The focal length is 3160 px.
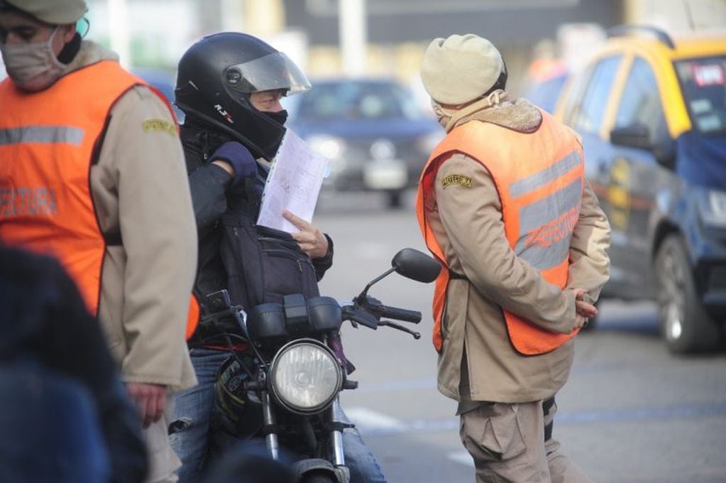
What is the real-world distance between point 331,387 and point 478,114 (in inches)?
69.1

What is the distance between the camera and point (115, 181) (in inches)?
296

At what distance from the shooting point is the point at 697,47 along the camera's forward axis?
2152cm

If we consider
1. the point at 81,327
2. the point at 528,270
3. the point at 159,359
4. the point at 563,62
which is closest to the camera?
the point at 81,327

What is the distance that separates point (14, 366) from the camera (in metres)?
4.66

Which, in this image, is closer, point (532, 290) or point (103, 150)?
point (103, 150)

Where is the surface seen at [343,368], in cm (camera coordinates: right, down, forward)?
(-5, 33, 827)

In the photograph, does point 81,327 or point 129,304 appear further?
point 129,304

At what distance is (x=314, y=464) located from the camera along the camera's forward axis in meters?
7.80

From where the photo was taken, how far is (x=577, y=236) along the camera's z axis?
1010 centimetres

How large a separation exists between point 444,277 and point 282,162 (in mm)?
796

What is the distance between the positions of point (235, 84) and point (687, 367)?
34.0 ft

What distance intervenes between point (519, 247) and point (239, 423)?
1.33 metres

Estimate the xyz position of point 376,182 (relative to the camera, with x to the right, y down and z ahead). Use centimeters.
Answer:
(19, -84, 4544)

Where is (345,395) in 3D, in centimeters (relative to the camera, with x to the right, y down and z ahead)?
(-10, 89, 1841)

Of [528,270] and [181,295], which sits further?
[528,270]

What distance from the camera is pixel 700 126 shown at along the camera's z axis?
2017cm

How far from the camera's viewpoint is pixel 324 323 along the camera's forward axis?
831 centimetres

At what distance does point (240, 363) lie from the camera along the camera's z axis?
8437 mm

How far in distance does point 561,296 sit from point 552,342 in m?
0.17

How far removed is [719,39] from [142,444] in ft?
54.8

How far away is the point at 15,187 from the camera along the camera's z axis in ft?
24.9

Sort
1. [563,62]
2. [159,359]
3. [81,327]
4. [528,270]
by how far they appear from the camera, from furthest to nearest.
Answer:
[563,62] > [528,270] > [159,359] > [81,327]
